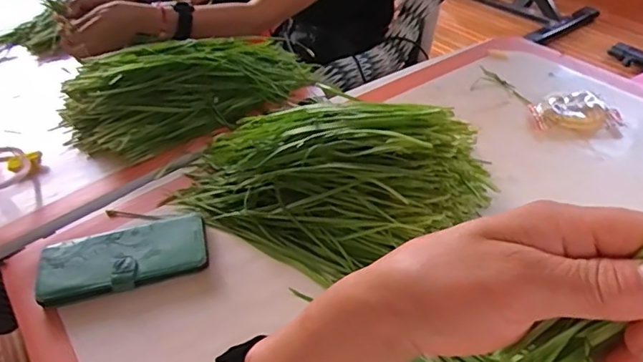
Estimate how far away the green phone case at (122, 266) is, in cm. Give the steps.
Endpoints: (35, 281), (207, 242)
Actual size ≈ 18.0 cm
Size in pixels = √((207 - 35)² + (281 - 242)²) = 176 px
Focal length ≈ 540 px
Distance = focal length × actual size / size in pixels = 540 × 18.0 / 176 = 55.2 cm
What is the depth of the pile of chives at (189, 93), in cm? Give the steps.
Endpoints: (70, 143), (294, 54)
Actual size ≈ 34.5 cm
Size in pixels = √((294 - 70)² + (143 - 54)²) = 241 px
Distance = focal length × actual size / size in pixels = 540 × 34.5 / 241 = 77.3 cm
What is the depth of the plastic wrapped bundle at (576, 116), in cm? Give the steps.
Endpoints: (528, 108), (621, 115)
Actual size ≈ 11.8 cm
Size in pixels = √((621 - 528)² + (115 - 108)²) = 93 px
Distance = focal length × actual size / size in pixels = 540 × 11.8 / 93 = 68.5 cm
